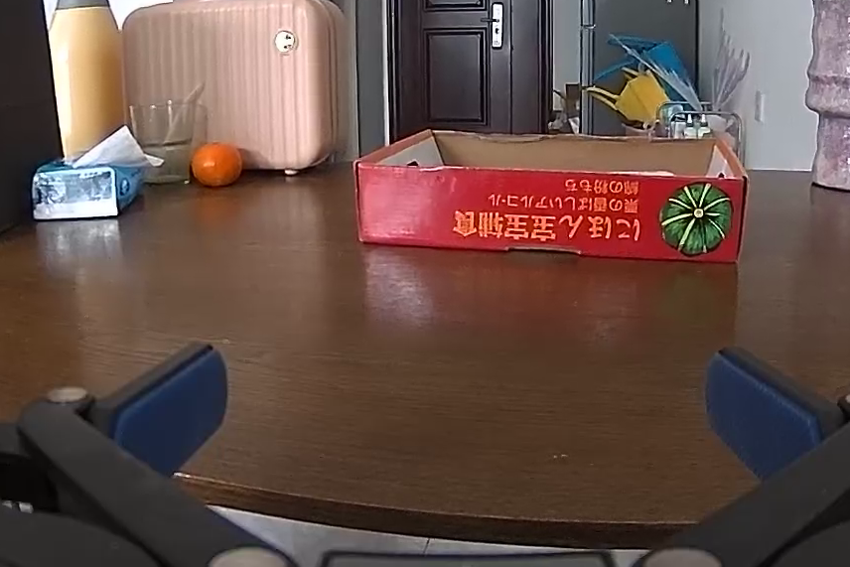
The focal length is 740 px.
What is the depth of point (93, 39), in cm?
96.8
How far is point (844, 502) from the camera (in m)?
0.065
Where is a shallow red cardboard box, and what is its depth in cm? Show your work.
Position in the image: (613, 198)
Edge pixels: (357, 185), (745, 201)
Apparent span = sqrt((745 - 357)**2 + (201 - 185)**2) = 388 px
Actual span ~ 31.7 cm
Depth = focal length * actual span / apparent span = 740 * 31.7 / 388 = 60.5 cm
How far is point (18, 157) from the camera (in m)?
0.697
